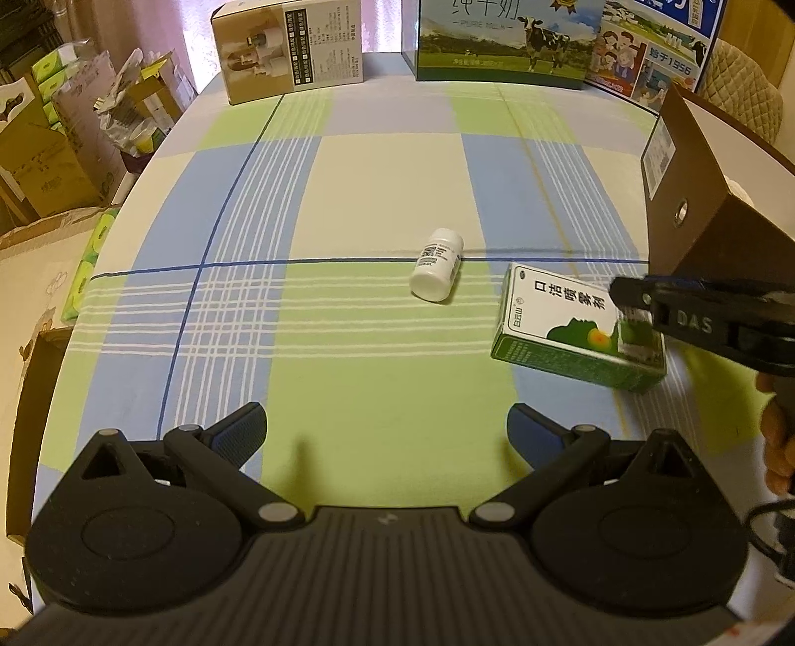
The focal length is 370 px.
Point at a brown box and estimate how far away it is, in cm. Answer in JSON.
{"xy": [688, 232], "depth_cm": 19.2}
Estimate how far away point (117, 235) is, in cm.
28.5
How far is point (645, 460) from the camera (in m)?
0.067
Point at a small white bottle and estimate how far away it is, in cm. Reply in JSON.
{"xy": [435, 272], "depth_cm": 22.7}
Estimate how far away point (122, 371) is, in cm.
21.3
